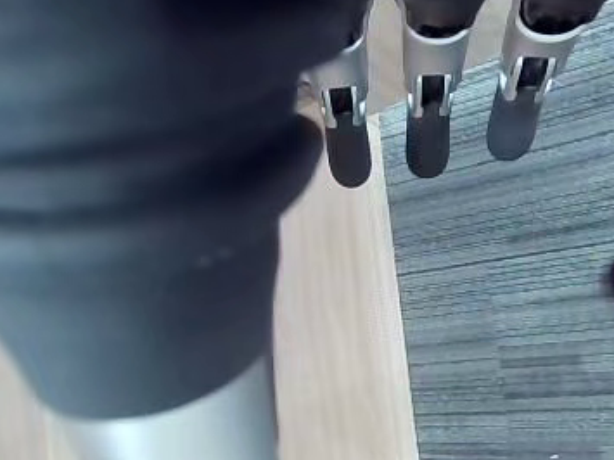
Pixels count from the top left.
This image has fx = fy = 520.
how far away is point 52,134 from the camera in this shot About 1.8 inches.
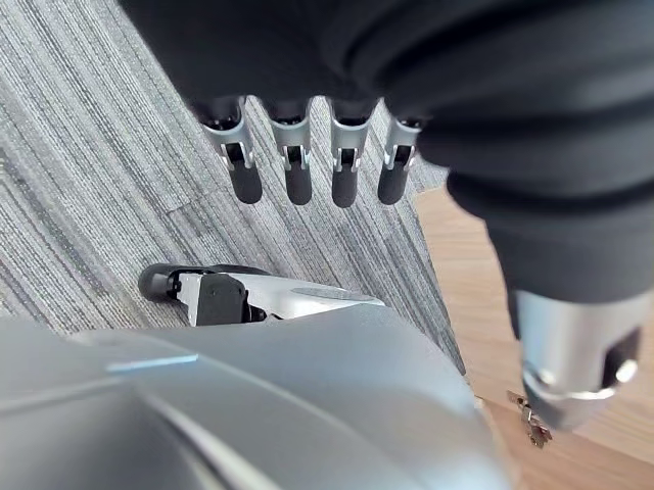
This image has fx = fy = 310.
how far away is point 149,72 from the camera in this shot About 18.0 inches.
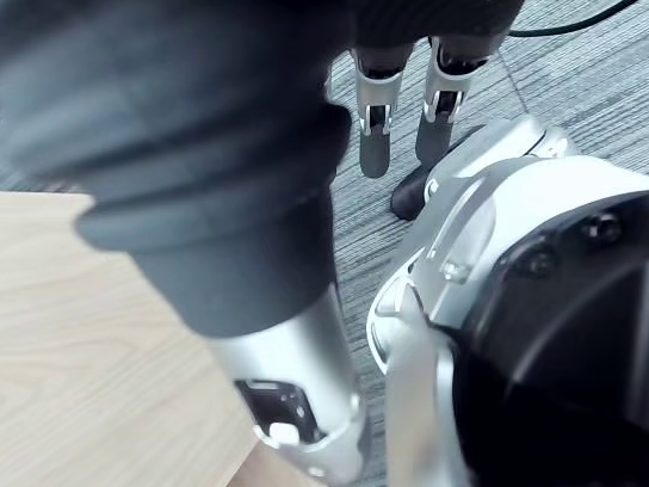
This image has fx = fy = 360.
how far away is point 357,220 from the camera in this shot About 25.1 inches.
